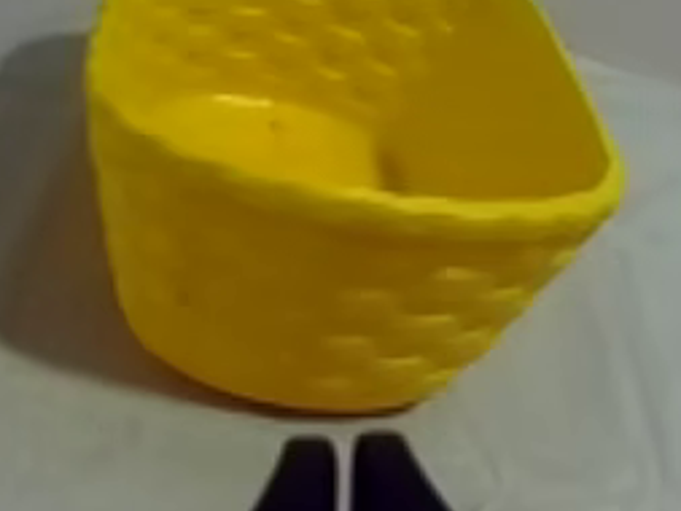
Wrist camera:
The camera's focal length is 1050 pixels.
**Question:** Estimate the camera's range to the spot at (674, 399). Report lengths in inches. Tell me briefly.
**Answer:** Roughly 17.9 inches.

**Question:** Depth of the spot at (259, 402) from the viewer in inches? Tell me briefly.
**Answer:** Looks like 14.6 inches.

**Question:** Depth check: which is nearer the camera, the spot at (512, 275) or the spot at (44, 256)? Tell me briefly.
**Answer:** It looks like the spot at (512, 275) is nearer.

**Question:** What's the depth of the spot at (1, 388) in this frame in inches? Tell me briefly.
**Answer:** Depth: 13.8 inches.

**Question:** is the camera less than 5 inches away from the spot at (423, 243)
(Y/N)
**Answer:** N

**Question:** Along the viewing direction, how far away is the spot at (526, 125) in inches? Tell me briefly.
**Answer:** I'd say 17.2 inches.

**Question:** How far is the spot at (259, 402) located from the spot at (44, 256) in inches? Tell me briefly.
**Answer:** About 4.4 inches, straight-line.

